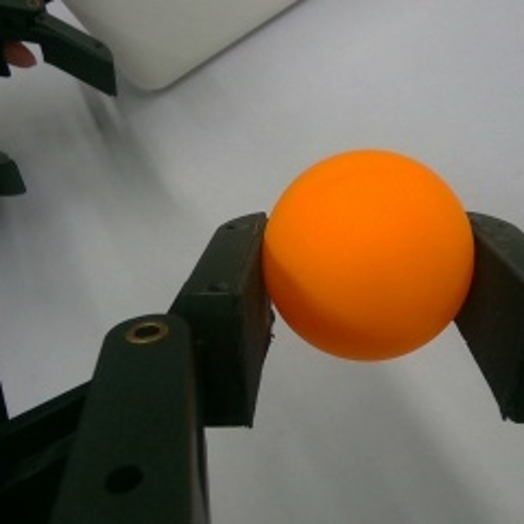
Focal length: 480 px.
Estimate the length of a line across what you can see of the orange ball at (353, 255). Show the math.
Real size: about 4.1 cm
Opposite edges: (263, 255), (472, 255)
Size in the image = 472 - 263 = 209 px
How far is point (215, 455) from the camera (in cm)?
18.0
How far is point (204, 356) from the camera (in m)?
0.077
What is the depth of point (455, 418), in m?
0.165
